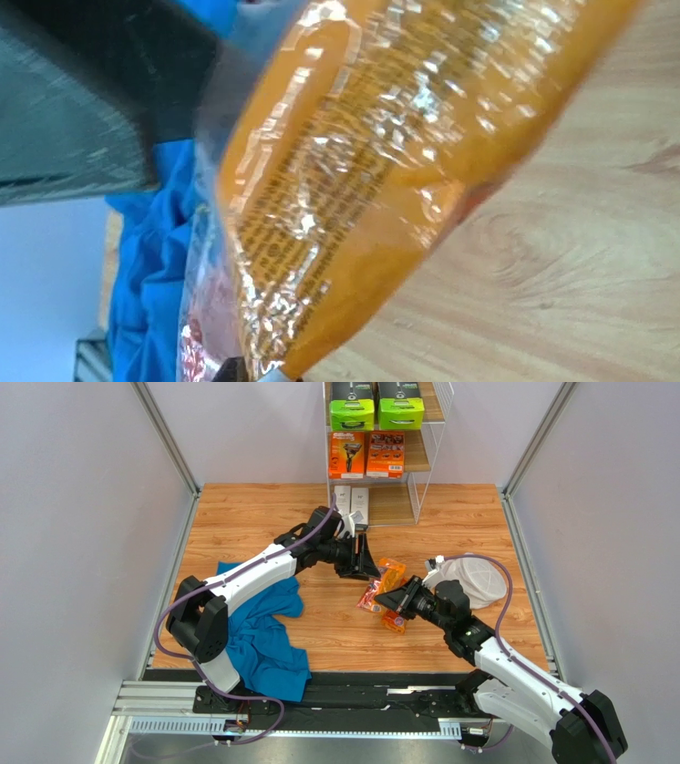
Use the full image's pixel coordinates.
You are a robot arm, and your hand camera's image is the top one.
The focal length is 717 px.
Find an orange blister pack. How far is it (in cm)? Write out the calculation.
Position in the image: (420, 114)
Endpoints: (305, 8), (515, 168)
Apparent size = sqrt((515 - 305)^2 + (168 - 8)^2) = 264 px
Physical size ≈ 3.9 cm
Depth = focal length * physical size / apparent size = 717 * 3.9 / 264 = 10.6 cm
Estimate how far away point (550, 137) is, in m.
0.28
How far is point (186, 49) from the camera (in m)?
0.15
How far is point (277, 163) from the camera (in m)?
0.11
